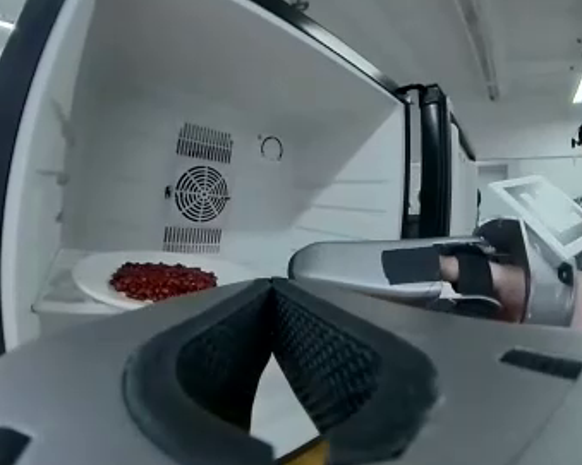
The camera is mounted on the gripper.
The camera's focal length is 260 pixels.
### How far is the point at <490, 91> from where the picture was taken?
Depth: 364.2 cm.

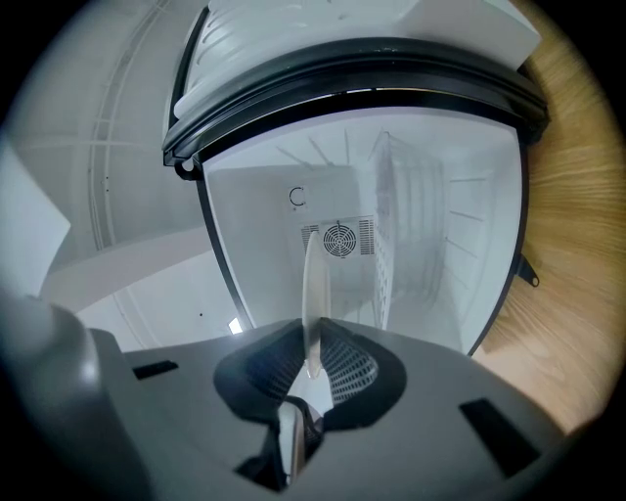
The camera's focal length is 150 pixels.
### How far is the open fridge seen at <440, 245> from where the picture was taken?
Depth: 29.4 cm.

